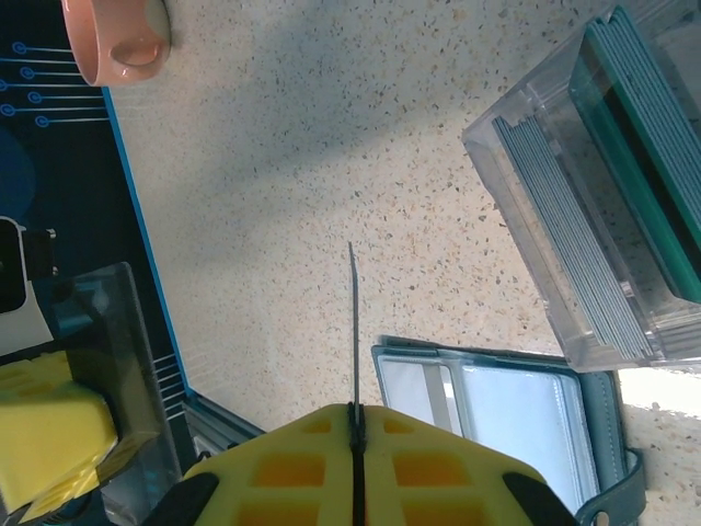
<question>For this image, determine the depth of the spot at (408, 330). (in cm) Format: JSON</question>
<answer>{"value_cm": 29.1}</answer>
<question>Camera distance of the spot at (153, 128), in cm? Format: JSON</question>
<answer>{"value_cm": 56.1}</answer>
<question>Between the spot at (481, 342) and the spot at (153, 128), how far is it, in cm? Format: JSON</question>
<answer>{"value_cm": 51.2}</answer>
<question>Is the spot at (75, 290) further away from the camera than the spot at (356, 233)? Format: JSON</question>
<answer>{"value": false}</answer>
